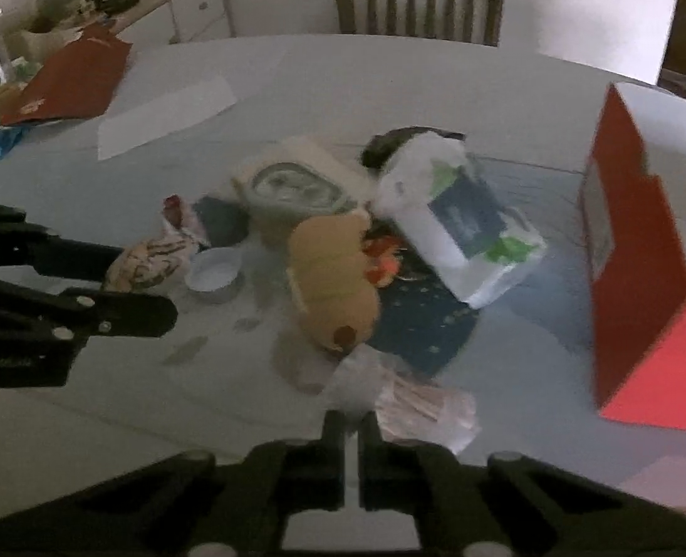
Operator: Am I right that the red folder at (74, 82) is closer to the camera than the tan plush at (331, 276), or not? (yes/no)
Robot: no
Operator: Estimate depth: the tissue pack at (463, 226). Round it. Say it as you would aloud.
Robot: eleven inches
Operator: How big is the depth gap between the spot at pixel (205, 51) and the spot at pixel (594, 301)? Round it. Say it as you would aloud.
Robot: fourteen inches
